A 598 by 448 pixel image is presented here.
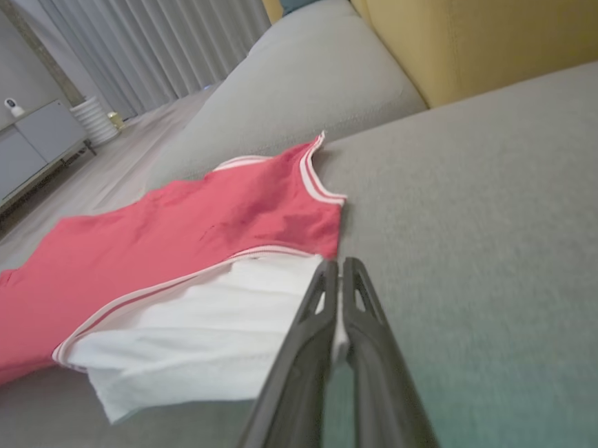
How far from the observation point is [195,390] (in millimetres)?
137

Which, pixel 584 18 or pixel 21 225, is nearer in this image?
pixel 584 18

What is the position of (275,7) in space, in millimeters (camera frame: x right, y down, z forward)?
(-161, -1528, 2487)

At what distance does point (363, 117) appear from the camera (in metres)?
0.551

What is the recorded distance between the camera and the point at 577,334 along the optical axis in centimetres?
12.8

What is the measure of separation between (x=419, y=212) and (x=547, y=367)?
0.119 meters

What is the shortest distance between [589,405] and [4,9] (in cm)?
396.3

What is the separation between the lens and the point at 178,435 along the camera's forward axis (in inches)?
6.80

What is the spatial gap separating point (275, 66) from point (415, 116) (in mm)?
675

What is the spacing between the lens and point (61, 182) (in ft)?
8.957

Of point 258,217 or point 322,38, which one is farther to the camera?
point 322,38

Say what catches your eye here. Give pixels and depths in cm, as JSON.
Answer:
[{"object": "yellow backrest", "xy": [488, 22], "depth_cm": 40.7}, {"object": "cushion", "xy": [550, 243], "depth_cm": 16.5}, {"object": "sleeve", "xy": [206, 325], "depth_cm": 15.4}]

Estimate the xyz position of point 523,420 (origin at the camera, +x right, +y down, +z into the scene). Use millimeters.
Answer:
(86, 76, 116)

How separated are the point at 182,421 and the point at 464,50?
51.1cm

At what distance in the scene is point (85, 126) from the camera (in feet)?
10.353

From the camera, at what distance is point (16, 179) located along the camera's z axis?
2.360 meters

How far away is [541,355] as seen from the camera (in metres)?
0.129

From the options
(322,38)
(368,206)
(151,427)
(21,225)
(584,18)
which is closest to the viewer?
(151,427)
